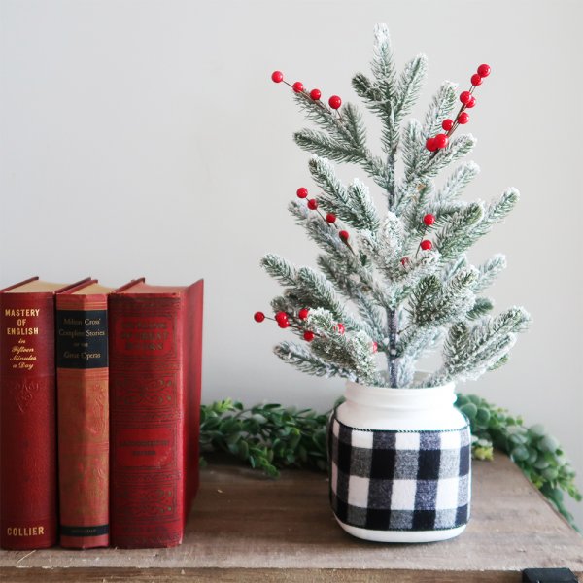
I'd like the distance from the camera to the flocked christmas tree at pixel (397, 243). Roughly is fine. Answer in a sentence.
The flocked christmas tree at pixel (397, 243) sits 0.85 m from the camera.
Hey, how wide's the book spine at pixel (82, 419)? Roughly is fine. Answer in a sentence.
A gripper closing on the book spine at pixel (82, 419) needs an opening of about 0.04 m.
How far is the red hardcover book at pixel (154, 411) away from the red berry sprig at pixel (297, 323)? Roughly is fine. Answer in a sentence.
The Euclidean distance from the red hardcover book at pixel (154, 411) to the red berry sprig at pixel (297, 323) measures 0.15 m.
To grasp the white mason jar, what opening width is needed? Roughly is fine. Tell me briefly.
The white mason jar is roughly 0.12 m across.
